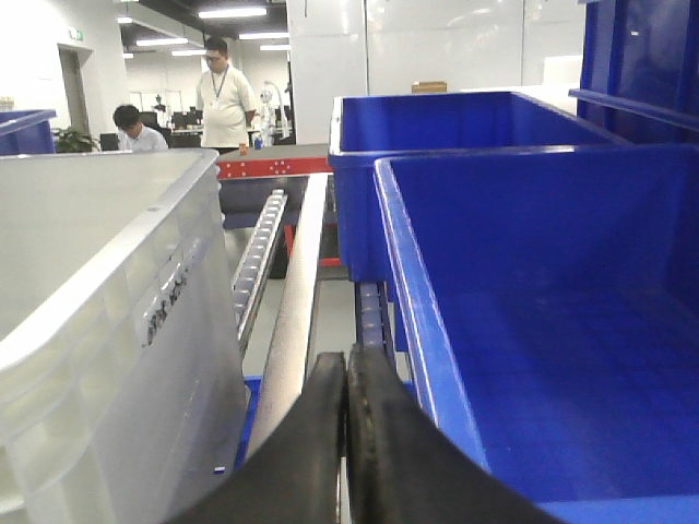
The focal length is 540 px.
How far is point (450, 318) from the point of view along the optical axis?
1.934ft

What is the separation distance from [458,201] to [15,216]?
1.357 ft

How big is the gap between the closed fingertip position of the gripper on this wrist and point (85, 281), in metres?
0.137

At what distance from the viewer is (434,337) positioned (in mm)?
259

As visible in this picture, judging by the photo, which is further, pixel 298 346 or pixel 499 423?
pixel 298 346

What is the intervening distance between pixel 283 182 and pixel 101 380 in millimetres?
952

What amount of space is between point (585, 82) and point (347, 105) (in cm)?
41.7

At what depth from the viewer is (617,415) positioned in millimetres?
431

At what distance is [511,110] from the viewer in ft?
3.209

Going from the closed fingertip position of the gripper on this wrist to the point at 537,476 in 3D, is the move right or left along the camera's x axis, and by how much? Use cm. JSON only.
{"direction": "right", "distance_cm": 13.0}

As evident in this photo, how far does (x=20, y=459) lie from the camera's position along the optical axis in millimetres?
169

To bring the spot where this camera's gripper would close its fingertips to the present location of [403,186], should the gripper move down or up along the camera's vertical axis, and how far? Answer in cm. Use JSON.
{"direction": "up", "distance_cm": 9.3}

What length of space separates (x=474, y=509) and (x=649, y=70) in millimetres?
872

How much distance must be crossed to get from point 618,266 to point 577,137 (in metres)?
0.201

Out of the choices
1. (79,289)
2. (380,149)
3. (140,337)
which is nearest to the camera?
(79,289)

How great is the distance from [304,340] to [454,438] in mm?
358

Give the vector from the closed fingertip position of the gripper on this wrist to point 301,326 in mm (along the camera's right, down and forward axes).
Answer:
(-48, 55, 434)

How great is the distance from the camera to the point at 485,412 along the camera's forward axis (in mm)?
441

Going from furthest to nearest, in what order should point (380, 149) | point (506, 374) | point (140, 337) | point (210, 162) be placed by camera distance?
point (380, 149) > point (506, 374) > point (210, 162) > point (140, 337)

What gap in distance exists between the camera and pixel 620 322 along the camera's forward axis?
0.565 m

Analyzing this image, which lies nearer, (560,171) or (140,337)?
(140,337)

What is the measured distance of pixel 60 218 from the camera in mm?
419

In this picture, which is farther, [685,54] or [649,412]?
[685,54]

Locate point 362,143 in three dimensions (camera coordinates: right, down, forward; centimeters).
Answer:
(2.4, -18.6, 99.8)

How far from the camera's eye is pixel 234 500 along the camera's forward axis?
67 millimetres

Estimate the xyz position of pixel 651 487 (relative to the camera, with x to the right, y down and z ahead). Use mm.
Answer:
(202, 163, 363)

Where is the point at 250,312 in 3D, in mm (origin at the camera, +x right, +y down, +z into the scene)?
(-117, 82, 643)
